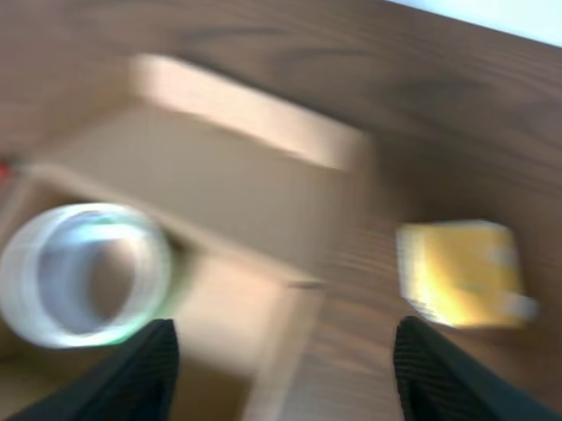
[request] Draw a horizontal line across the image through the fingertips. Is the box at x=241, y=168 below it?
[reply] no
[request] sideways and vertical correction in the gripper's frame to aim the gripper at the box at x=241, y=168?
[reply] 1.3 in left, 1.0 in down
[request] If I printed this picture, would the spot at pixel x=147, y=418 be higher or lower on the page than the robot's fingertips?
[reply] lower
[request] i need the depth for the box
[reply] 11.5 in
